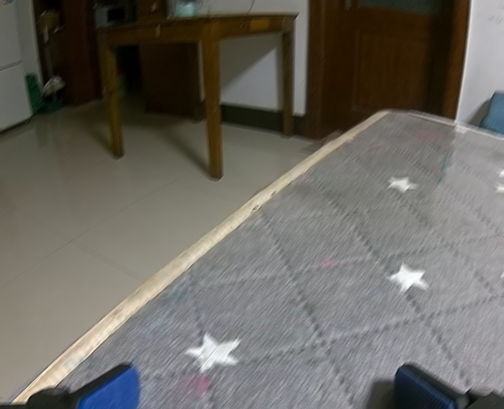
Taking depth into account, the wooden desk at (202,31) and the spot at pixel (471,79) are 4.1 feet apart.
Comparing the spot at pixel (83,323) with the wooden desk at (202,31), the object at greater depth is the wooden desk at (202,31).
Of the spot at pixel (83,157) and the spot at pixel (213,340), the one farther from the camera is the spot at pixel (83,157).
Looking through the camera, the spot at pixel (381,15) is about 6.5 feet away.
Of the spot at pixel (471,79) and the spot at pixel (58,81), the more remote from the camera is the spot at pixel (58,81).
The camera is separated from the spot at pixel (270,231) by 0.8 feet.
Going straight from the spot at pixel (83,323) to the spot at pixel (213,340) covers 3.5 feet.
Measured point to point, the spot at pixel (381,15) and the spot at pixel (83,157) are 6.3 feet apart.
